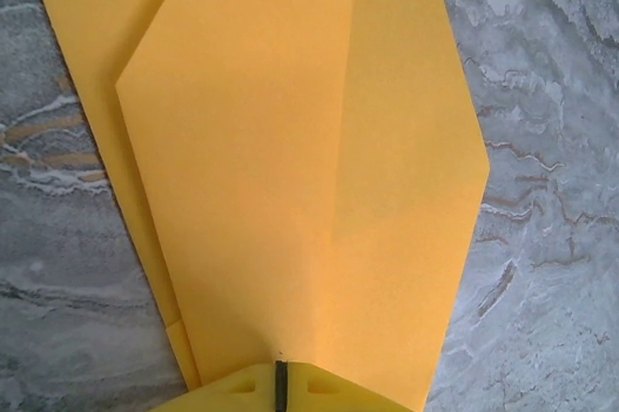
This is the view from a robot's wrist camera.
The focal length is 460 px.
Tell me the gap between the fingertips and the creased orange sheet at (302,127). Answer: The gap is 54 mm.
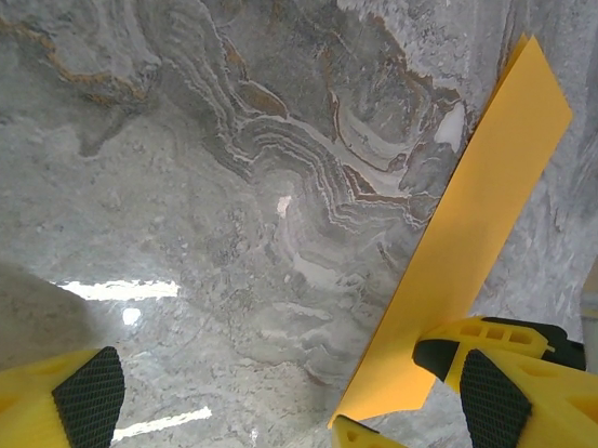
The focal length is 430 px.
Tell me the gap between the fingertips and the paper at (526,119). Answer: The gap is 183 mm.
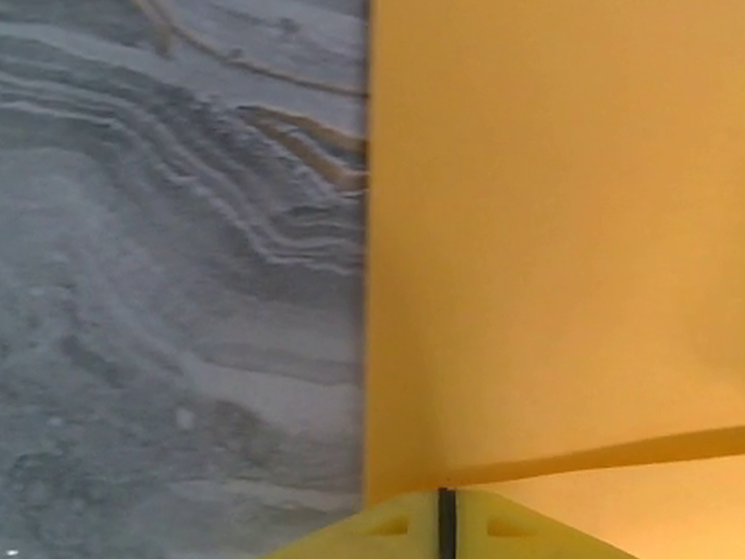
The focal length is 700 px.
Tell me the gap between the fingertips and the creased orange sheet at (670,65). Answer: The gap is 72 mm.
